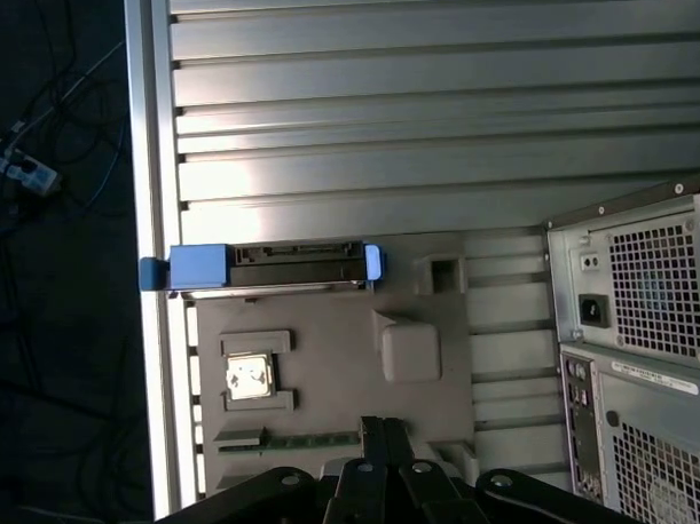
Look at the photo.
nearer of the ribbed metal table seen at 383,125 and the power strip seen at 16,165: ribbed metal table
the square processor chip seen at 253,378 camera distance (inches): 13.7
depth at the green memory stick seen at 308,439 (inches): 13.8
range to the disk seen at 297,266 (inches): 8.6
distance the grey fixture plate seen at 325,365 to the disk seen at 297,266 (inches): 6.5
